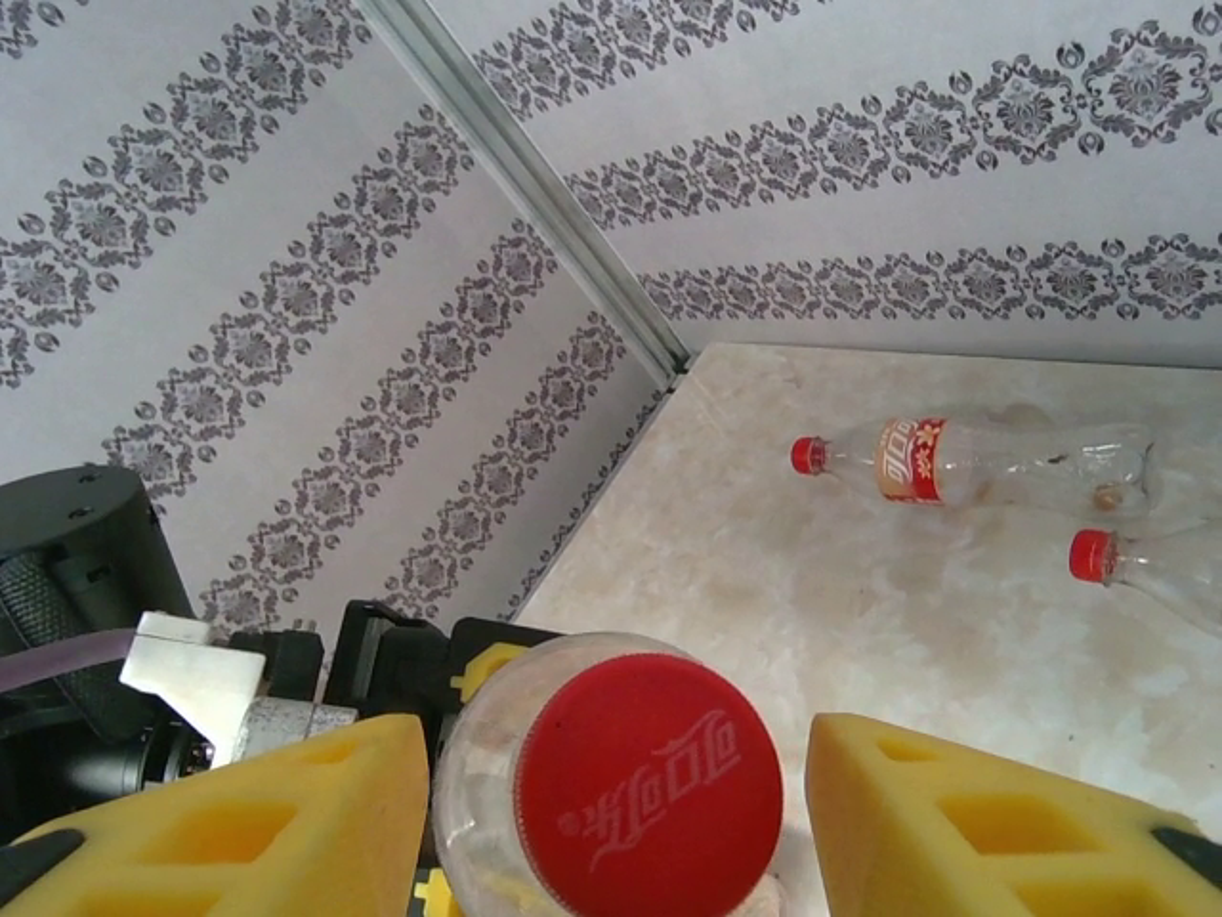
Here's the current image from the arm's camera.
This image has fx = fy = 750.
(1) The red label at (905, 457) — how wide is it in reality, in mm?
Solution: Something like 41 millimeters.
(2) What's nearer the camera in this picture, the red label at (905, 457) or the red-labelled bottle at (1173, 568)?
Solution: It looks like the red-labelled bottle is nearer.
